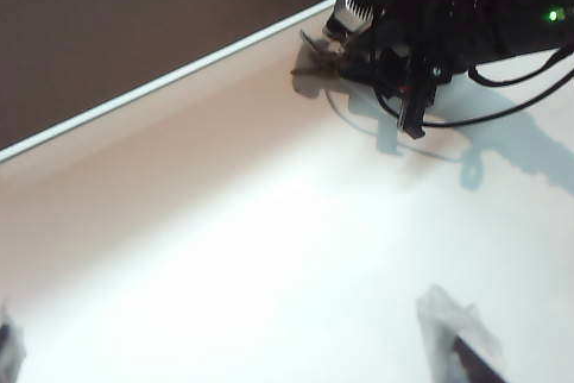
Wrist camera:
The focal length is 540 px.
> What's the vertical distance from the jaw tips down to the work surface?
24.5 centimeters.
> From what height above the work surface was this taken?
34.1 centimeters.
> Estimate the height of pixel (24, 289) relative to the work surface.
0.0 centimeters.
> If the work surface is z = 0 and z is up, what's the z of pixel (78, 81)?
5.6 centimeters.
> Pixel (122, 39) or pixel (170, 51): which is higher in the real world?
Pixel (122, 39).
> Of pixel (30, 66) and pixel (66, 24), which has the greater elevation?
Pixel (66, 24).
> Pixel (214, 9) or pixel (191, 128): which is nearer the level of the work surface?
Pixel (191, 128).
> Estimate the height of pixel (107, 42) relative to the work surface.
7.9 centimeters.
